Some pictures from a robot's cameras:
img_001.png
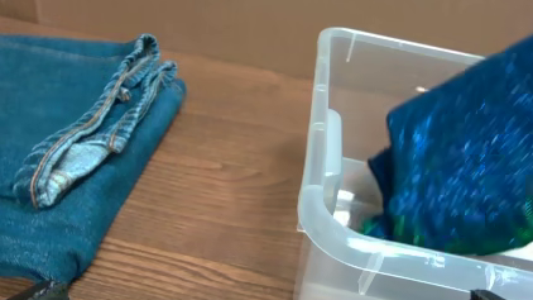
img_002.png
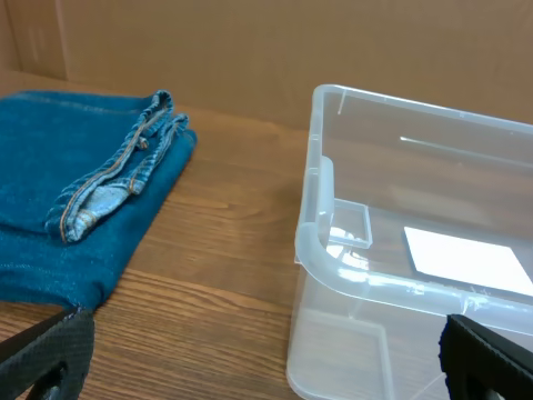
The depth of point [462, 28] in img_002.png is fifty-one centimetres.
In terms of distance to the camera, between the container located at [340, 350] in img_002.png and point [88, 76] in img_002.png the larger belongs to point [88, 76] in img_002.png.
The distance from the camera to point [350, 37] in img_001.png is thirty-seven centimetres.
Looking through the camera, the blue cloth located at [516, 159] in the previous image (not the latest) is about twenty-four centimetres away.
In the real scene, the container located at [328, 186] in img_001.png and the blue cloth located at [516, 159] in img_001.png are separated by thirteen centimetres, point to point.
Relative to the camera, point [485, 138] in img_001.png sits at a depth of twenty-five centimetres.
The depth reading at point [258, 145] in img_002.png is fifty-four centimetres.
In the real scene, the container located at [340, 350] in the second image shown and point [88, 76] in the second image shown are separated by sixty-four centimetres, point to point.
